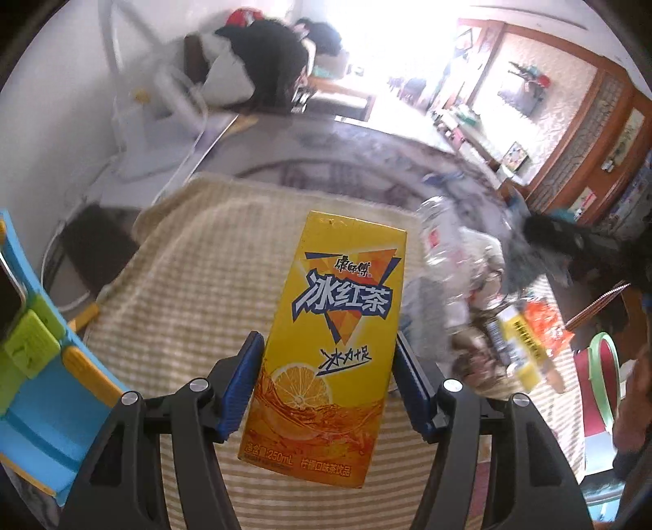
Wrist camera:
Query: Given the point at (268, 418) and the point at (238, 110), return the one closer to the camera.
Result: The point at (268, 418)
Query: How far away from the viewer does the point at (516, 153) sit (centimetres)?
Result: 200.6 cm
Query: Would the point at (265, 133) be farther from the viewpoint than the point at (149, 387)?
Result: Yes
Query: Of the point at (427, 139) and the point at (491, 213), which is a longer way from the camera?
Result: The point at (427, 139)
